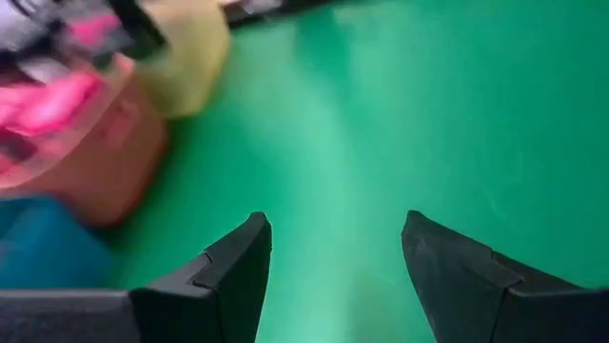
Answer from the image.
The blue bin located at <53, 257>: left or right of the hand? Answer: Left
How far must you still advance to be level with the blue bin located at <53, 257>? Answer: 5.9 centimetres
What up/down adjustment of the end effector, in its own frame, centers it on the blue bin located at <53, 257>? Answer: Down by 5.5 centimetres
